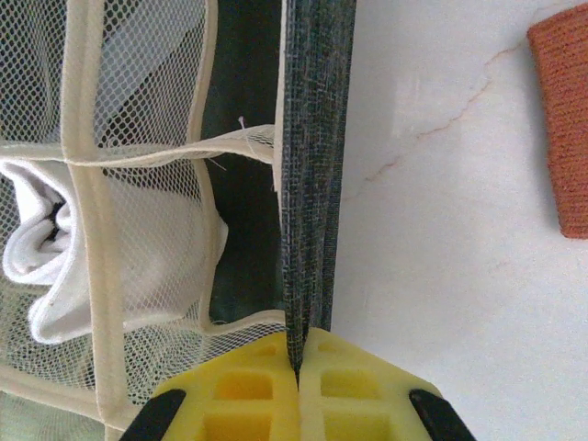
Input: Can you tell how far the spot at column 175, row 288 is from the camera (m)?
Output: It's about 0.136 m away.
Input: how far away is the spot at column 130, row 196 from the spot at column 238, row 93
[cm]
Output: Around 7.6 cm, point to point.
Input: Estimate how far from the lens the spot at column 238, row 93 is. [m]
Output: The camera is 0.164 m from the spot at column 238, row 93.
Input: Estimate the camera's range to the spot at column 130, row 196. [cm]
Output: Its depth is about 11.4 cm.
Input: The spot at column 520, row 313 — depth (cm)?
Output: The camera is 14.8 cm from the spot at column 520, row 313.
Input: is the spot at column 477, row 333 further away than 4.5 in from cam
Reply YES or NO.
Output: YES
